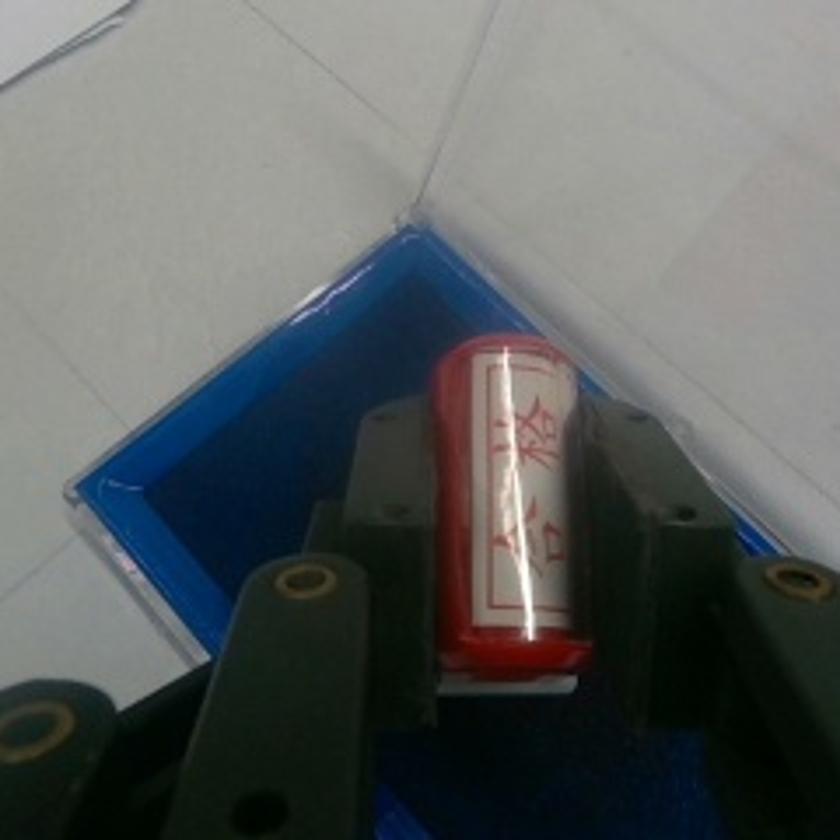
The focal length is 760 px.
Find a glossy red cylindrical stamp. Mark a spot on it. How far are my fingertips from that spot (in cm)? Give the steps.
Where the fingertips would meet: at (496, 463), depth ~ 11.2 cm
Glossy red cylindrical stamp: at (505, 376), depth ~ 9.8 cm
Ahead = object depth - fingertip depth = 9.8 - 11.2 = -1.4 cm
Right of the fingertips ~ 0.0 cm
Down from the fingertips ~ -1.2 cm
Distance = sqrt(ahead**2 + right**2 + down**2) = sqrt((-1.4)**2 + 0.0**2 + (-1.2)**2) = 1.8 cm
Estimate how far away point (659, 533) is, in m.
0.073
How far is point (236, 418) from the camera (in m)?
0.138
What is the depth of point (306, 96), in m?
0.184
